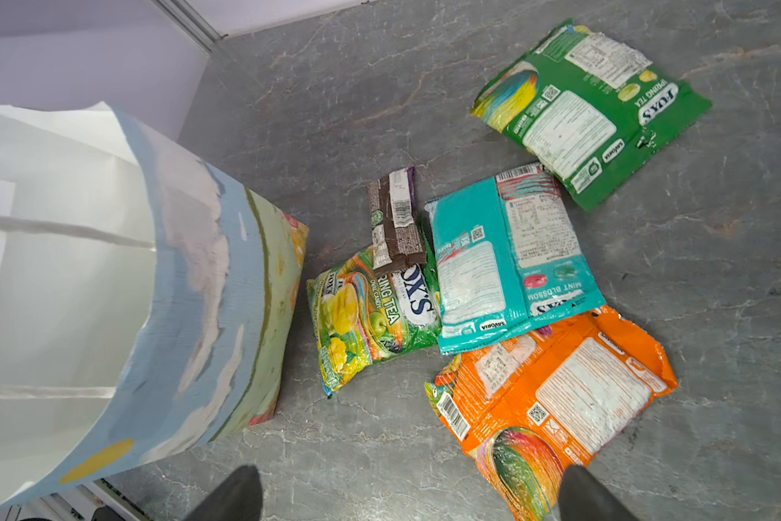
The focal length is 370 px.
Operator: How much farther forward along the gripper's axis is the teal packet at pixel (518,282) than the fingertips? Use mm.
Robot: 203 mm.
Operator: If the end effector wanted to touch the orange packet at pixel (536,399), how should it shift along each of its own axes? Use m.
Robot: Right by 0.097 m, down by 0.111 m, forward by 0.143 m.
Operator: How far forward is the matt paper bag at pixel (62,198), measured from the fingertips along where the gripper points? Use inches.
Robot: 7.9 in.
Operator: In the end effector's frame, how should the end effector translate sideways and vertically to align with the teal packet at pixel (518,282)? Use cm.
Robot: Right by 9.2 cm, down by 5.1 cm.
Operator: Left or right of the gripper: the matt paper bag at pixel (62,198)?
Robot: Left.
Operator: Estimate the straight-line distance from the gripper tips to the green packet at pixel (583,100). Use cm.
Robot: 33.7 cm.
